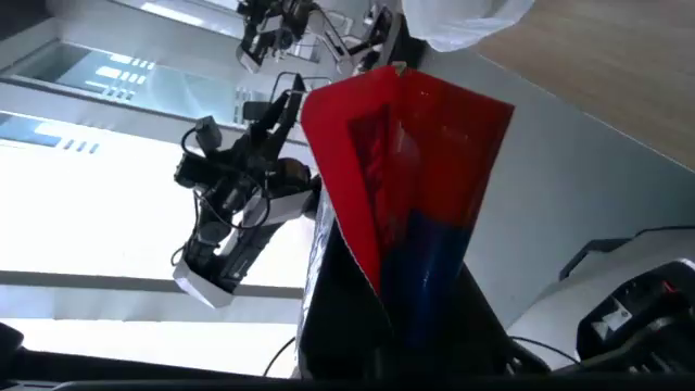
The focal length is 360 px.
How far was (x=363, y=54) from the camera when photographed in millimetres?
2297

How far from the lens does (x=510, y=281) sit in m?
1.37

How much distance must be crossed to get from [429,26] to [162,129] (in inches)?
118.19

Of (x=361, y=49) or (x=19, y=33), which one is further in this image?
(x=19, y=33)

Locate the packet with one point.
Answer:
(422, 186)

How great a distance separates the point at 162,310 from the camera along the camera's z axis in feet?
6.63

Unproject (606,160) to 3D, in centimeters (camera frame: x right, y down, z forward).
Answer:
(81.6, -10.3, 111.3)

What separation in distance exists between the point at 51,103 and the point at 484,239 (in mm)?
3242

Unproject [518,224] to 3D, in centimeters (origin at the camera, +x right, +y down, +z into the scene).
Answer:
(66.7, 12.1, 138.0)

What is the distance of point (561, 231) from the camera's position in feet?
3.98

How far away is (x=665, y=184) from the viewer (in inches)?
37.73

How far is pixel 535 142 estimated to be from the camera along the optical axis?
136.9 cm

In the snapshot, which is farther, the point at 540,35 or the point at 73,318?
the point at 73,318

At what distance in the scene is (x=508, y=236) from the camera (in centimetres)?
140.8

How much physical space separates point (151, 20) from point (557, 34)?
13.187 feet

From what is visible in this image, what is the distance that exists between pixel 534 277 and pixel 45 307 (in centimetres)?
231.8

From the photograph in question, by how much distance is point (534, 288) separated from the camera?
1270mm

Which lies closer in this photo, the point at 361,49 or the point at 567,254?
the point at 567,254
